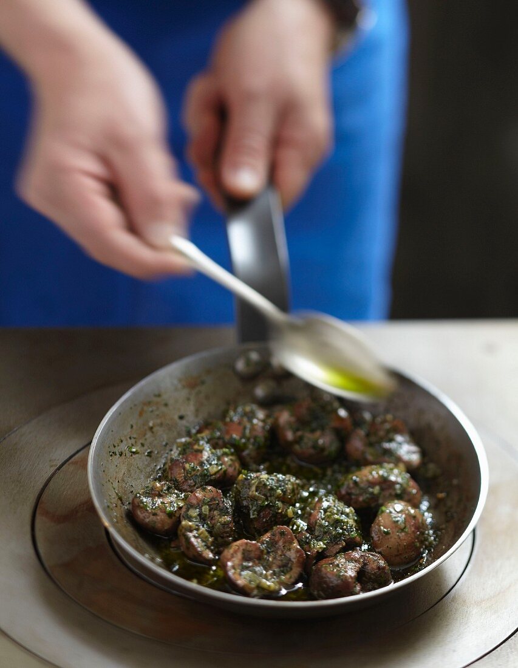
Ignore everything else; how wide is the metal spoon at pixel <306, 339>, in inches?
~1.4 inches
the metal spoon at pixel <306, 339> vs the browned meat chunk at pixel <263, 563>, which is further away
the metal spoon
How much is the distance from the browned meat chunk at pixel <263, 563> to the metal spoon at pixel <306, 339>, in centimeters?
~17.4 centimeters
